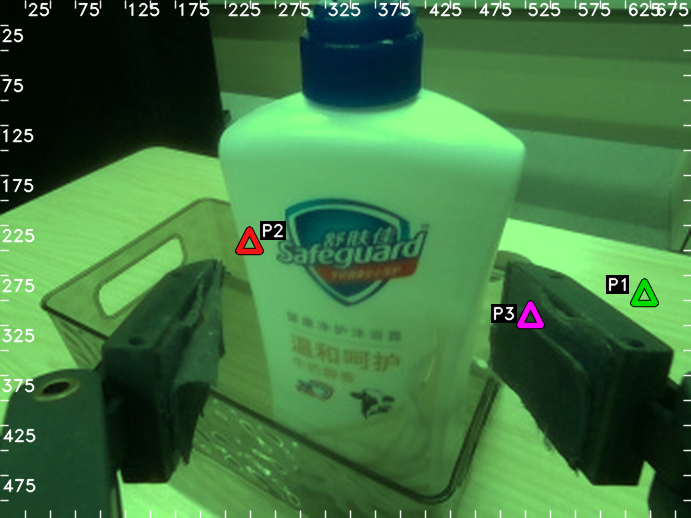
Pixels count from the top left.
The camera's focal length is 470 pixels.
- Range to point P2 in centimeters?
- about 17.0 cm
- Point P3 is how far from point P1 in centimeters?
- about 35.7 cm
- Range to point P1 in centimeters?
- about 38.6 cm
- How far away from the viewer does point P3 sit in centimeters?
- about 9.1 cm
